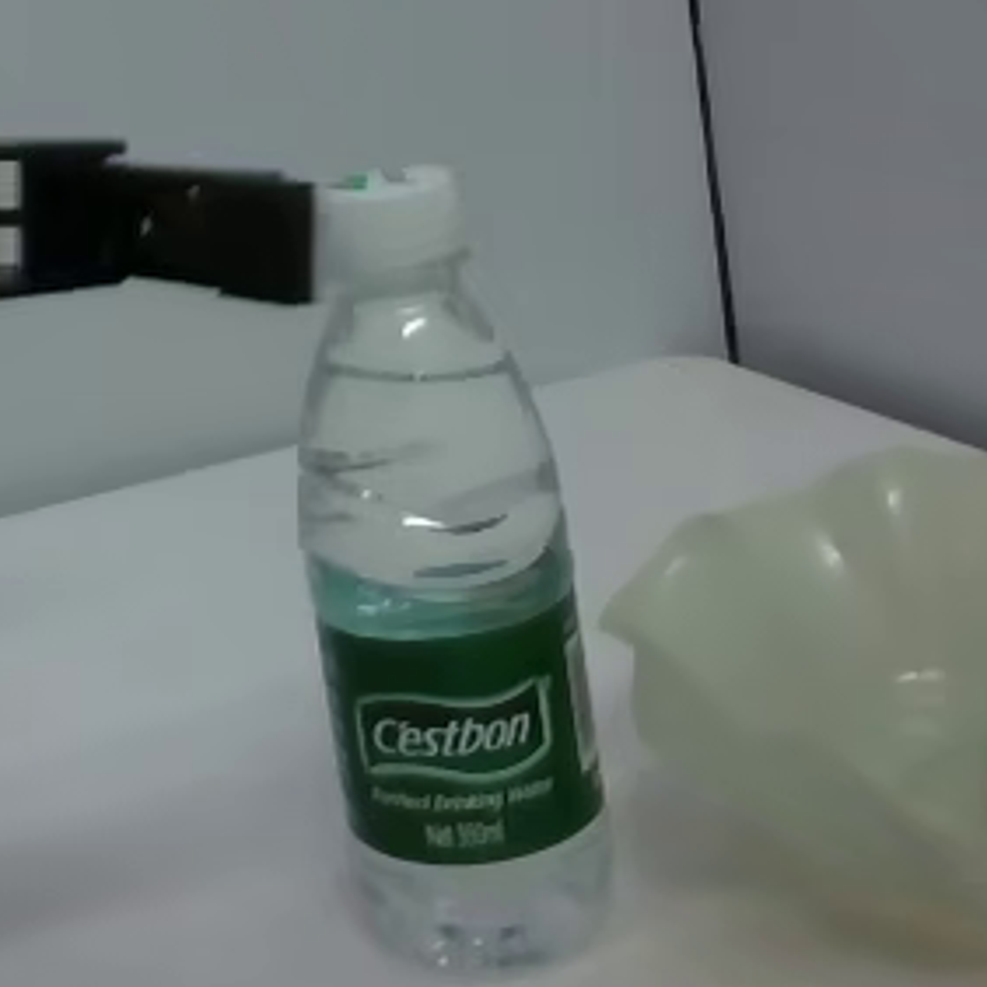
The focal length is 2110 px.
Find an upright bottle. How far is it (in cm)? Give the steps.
Position in the image: (460, 624)
Endpoints: (374, 175), (504, 966)
Span in the image = √((504 − 374)² + (966 − 175)²) = 802 px
True span ≈ 17.9 cm
Distance = focal length × true span / span in the image = 2110 × 17.9 / 802 = 47.1 cm
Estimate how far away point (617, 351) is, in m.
0.95
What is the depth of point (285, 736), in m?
0.62
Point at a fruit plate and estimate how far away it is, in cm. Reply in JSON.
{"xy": [820, 673], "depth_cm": 55.3}
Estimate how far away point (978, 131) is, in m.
0.76
